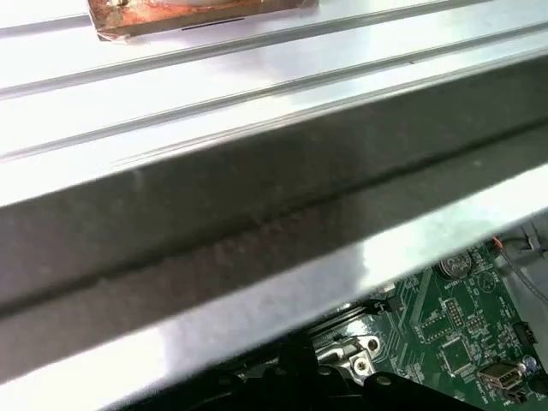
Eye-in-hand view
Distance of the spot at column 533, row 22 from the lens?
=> approx. 0.287 meters
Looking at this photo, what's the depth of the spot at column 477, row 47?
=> approx. 0.269 meters
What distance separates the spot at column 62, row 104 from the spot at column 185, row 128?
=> approx. 0.072 meters
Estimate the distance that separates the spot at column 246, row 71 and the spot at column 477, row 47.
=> approx. 0.191 meters
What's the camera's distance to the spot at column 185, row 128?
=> approx. 0.209 meters
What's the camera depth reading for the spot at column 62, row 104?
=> approx. 0.198 meters
